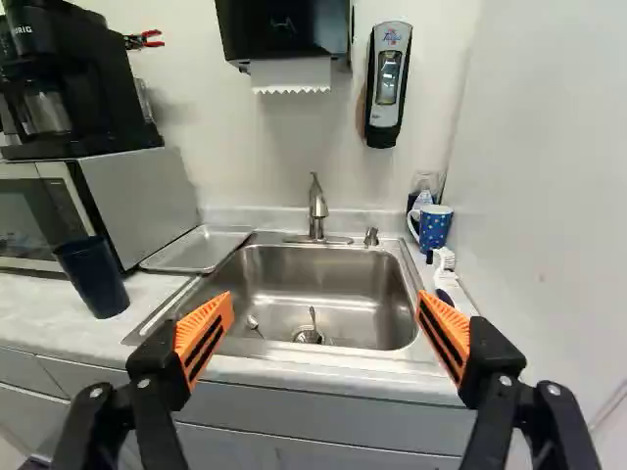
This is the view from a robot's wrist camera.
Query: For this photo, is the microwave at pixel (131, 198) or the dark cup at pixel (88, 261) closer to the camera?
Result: The dark cup
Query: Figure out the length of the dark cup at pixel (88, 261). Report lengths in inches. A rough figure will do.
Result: 7 in
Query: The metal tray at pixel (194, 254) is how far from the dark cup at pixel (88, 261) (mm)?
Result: 320 mm
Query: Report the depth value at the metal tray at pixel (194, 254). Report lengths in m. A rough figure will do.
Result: 0.77 m
